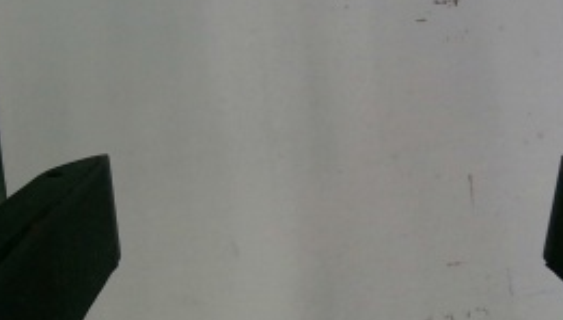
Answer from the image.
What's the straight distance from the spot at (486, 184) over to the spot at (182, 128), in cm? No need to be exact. 16
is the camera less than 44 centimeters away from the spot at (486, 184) yes
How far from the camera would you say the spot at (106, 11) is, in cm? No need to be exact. 24
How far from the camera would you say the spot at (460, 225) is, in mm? 240
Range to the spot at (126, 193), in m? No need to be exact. 0.24
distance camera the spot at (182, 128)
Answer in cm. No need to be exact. 24
